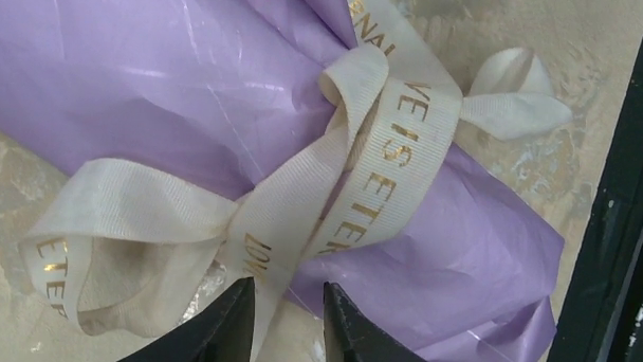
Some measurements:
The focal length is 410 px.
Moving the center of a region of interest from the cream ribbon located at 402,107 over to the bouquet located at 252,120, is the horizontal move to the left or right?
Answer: Left
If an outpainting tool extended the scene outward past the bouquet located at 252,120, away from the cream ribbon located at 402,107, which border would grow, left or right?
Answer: Left
